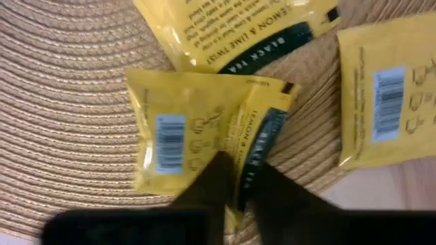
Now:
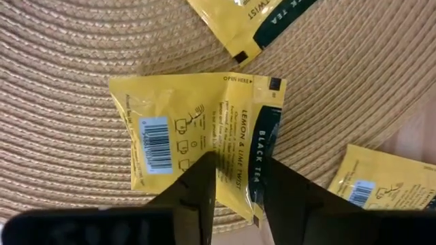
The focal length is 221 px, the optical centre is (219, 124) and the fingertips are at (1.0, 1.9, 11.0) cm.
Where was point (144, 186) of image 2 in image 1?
[148, 186]
